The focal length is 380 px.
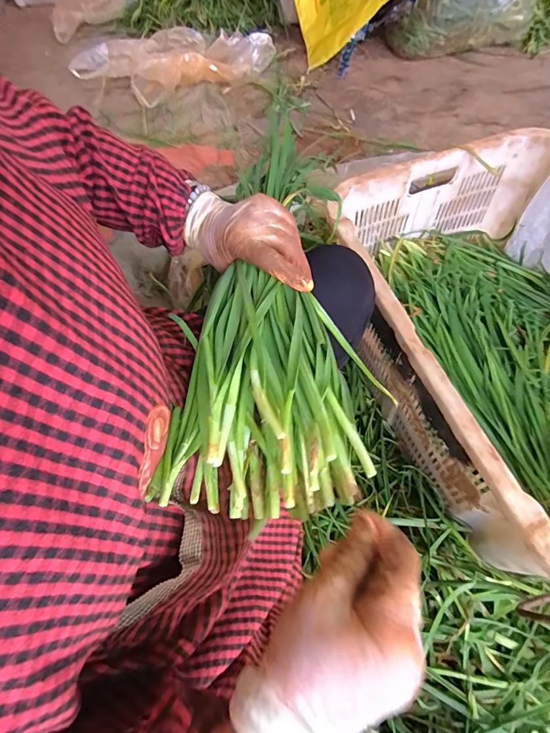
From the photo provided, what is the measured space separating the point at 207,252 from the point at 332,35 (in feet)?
5.213

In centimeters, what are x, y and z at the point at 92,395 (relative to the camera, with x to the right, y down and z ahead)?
(-9.9, 1.6, 20.3)

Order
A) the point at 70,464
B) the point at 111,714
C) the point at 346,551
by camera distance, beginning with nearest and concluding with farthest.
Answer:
the point at 70,464 → the point at 346,551 → the point at 111,714

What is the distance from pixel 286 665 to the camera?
0.194 metres

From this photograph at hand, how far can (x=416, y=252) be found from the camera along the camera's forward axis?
770 mm

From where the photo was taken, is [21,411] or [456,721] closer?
[21,411]

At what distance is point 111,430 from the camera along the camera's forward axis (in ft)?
0.677

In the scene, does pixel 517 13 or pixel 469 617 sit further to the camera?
pixel 517 13

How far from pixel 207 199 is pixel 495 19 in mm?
1726

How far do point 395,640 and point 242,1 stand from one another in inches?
84.93

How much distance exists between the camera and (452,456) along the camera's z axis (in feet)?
1.740

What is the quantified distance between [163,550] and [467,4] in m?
1.890

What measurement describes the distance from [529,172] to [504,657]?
0.850 meters

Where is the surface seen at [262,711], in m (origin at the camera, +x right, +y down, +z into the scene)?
(-0.006, 0.171, 0.186)

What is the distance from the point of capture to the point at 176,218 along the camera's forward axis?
0.391 meters

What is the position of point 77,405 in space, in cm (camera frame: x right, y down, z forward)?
(-10.4, 2.1, 19.7)

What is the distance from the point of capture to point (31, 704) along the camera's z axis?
17.3 cm

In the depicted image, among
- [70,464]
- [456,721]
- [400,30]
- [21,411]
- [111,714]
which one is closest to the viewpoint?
[21,411]

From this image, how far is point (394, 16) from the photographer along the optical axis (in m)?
1.417

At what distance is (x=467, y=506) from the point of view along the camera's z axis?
21.39 inches

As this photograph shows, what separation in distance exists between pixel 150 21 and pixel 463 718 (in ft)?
8.168

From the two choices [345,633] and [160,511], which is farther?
[160,511]

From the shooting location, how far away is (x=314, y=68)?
5.091 feet
